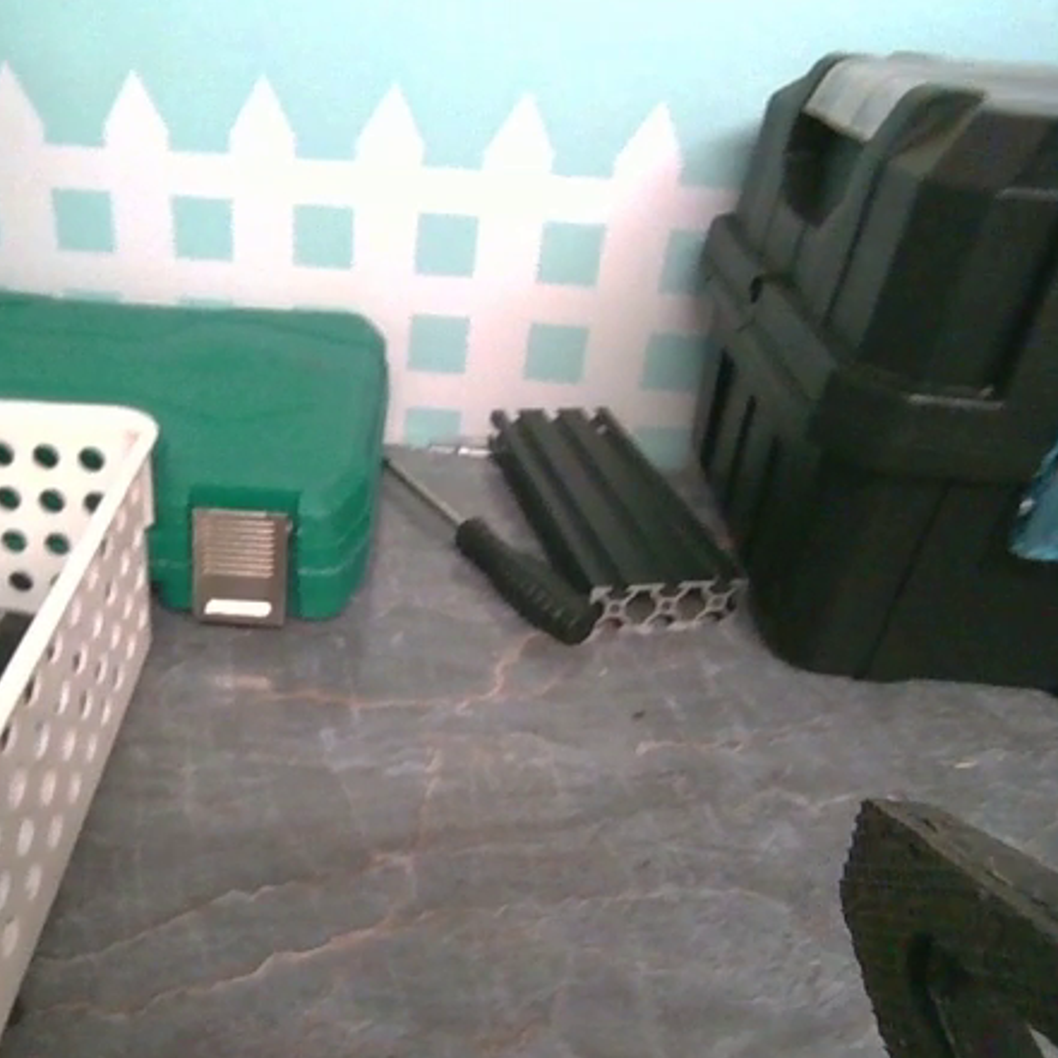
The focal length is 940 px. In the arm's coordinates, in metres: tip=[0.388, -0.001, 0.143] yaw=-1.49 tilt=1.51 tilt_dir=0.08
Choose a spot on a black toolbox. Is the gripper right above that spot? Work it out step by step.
Black toolbox: at (929, 368)
Going straight down, the gripper lands: below the image
Gap right in the image ~ 0.150 m
Gap up in the image ~ 0.199 m
Image right, in the arm's axes = (cos(yaw), sin(yaw)) = (cos(-1.49), sin(-1.49)) = (0.081, -0.997)
Image up, in the arm's axes = (-sin(yaw), cos(yaw)) = (0.997, 0.081)
Move = gap right * image right + gap up * image up = 0.150 * (0.081, -0.997) + 0.199 * (0.997, 0.081) = (0.211, -0.133) m
Target = tip + move = (0.388, -0.001) + (0.211, -0.133) = (0.599, -0.134) m
Distance to move = sqrt(0.211**2 + (-0.133)**2) = 0.249 m
Lined up (within 0.02 m)? 0.249 >= 0.02, so no
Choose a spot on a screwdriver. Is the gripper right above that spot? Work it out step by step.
Screwdriver: at (505, 560)
Going straight down, the gripper lands: below the image
Gap right in the image ~ 0.039 m
Gap up in the image ~ 0.260 m
Image right, in the arm's axes = (cos(yaw), sin(yaw)) = (cos(-1.49), sin(-1.49)) = (0.081, -0.997)
Image up, in the arm's axes = (-sin(yaw), cos(yaw)) = (0.997, 0.081)
Move = gap right * image right + gap up * image up = 0.039 * (0.081, -0.997) + 0.260 * (0.997, 0.081) = (0.262, -0.018) m
Target = tip + move = (0.388, -0.001) + (0.262, -0.018) = (0.650, -0.019) m
Distance to move = sqrt(0.262**2 + (-0.018)**2) = 0.263 m
Lined up (within 0.02 m)? 0.263 >= 0.02, so no
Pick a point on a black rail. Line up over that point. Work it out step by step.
Black rail: at (617, 524)
Going straight down, the gripper lands: below the image
Gap right in the image ~ 0.085 m
Gap up in the image ~ 0.275 m
Image right, in the arm's axes = (cos(yaw), sin(yaw)) = (cos(-1.49), sin(-1.49)) = (0.081, -0.997)
Image up, in the arm's axes = (-sin(yaw), cos(yaw)) = (0.997, 0.081)
Move = gap right * image right + gap up * image up = 0.085 * (0.081, -0.997) + 0.275 * (0.997, 0.081) = (0.281, -0.062) m
Target = tip + move = (0.388, -0.001) + (0.281, -0.062) = (0.669, -0.063) m
Distance to move = sqrt(0.281**2 + (-0.062)**2) = 0.288 m
Lined up already (within 0.02 m)? 0.288 >= 0.02, so no
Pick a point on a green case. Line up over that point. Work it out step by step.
Green case: at (265, 428)
Going straight down, the gripper lands: below the image
Gap right in the image ~ -0.058 m
Gap up in the image ~ 0.284 m
Image right, in the arm's axes = (cos(yaw), sin(yaw)) = (cos(-1.49), sin(-1.49)) = (0.081, -0.997)
Image up, in the arm's axes = (-sin(yaw), cos(yaw)) = (0.997, 0.081)
Move = gap right * image right + gap up * image up = -0.058 * (0.081, -0.997) + 0.284 * (0.997, 0.081) = (0.278, 0.081) m
Target = tip + move = (0.388, -0.001) + (0.278, 0.081) = (0.666, 0.080) m
Distance to move = sqrt(0.278**2 + 0.081**2) = 0.290 m
Lined up already (within 0.02 m)? 0.290 >= 0.02, so no
